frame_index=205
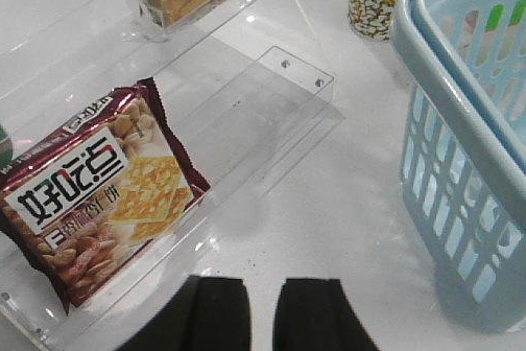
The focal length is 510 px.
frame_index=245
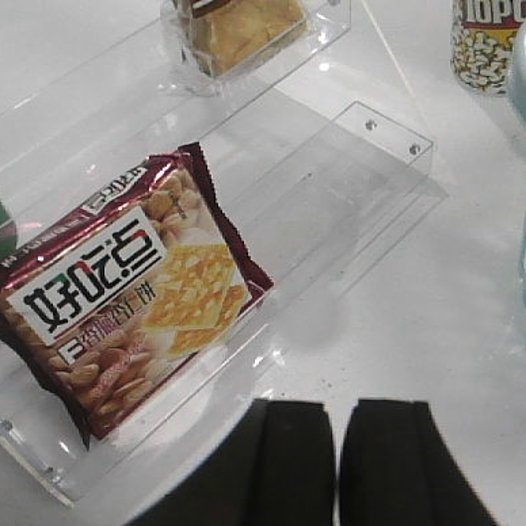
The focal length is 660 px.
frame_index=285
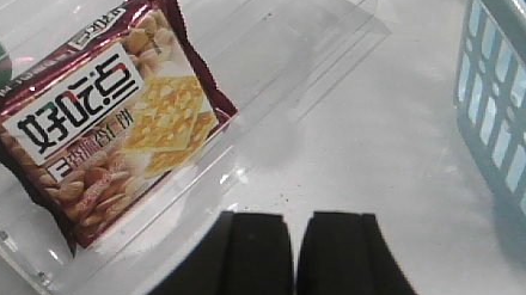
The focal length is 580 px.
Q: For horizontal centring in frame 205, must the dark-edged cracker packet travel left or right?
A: right
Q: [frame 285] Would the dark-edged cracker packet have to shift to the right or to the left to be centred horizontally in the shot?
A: right
